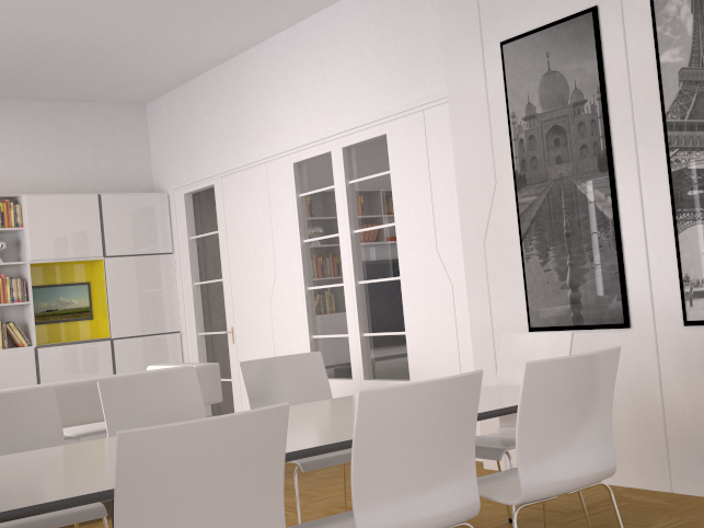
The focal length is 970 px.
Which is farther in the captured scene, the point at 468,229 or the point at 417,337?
the point at 417,337

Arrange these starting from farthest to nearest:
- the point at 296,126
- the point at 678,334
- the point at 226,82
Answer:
the point at 226,82, the point at 296,126, the point at 678,334

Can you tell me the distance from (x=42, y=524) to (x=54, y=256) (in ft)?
20.7

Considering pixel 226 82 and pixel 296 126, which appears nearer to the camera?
pixel 296 126

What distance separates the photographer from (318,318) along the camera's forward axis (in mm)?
8225

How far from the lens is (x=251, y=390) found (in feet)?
15.8

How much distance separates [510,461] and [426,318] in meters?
2.85

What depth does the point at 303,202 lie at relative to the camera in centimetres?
830

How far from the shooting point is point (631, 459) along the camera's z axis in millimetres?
5238

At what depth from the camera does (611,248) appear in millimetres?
5247

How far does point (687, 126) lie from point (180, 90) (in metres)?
6.39

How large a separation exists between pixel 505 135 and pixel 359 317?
7.55 feet

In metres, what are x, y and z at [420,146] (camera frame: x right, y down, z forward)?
(0.49, -0.84, 6.87)

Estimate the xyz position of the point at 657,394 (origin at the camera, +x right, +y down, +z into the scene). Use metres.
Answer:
(1.62, 0.70, 5.06)

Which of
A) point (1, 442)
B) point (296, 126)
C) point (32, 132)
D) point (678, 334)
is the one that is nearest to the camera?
point (1, 442)

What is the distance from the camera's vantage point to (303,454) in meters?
3.13

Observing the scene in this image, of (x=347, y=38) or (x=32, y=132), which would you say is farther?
(x=32, y=132)

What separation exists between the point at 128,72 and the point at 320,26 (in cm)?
238

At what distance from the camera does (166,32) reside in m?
8.10

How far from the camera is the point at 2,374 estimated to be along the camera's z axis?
9373mm

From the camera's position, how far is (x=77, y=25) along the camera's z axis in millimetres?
7742

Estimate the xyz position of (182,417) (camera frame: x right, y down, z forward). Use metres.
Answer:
(-0.79, 0.72, 4.59)

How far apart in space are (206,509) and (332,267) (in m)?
5.50
